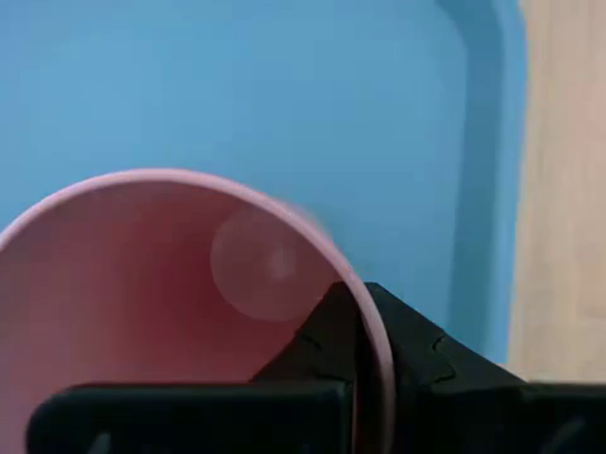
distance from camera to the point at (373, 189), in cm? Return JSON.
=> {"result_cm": 19.8}
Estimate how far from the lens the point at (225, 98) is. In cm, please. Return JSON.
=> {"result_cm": 21.0}
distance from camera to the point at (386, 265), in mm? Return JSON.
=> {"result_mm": 196}
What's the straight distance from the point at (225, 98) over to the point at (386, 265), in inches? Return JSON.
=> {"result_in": 4.6}
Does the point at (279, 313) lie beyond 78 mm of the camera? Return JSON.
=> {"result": true}
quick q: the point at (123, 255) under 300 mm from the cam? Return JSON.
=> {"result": true}
